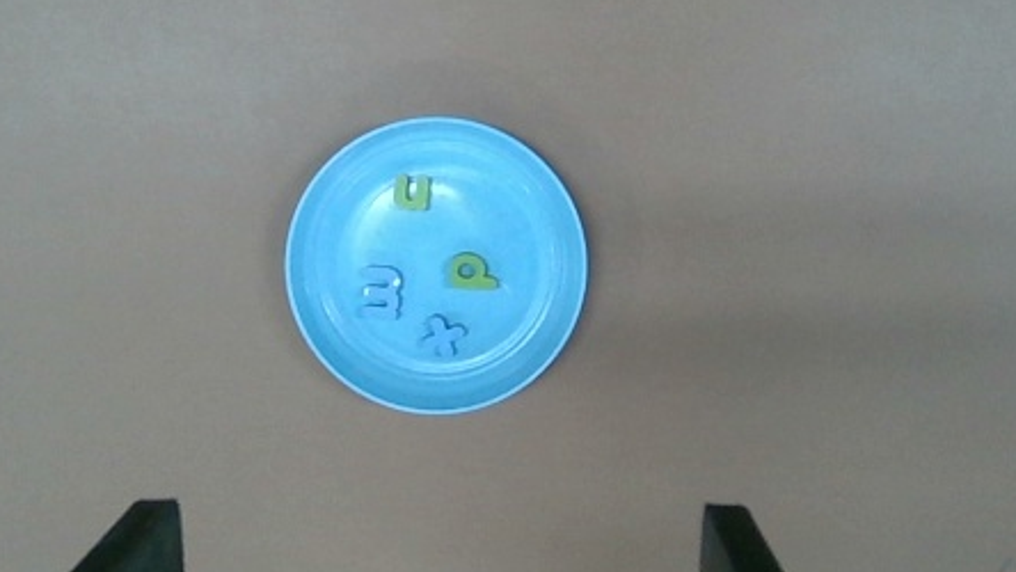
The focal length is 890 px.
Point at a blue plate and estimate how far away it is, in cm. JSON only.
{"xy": [525, 213], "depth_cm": 60.7}
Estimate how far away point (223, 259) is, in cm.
61.1
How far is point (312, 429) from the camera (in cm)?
62.4
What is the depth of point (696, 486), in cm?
63.5
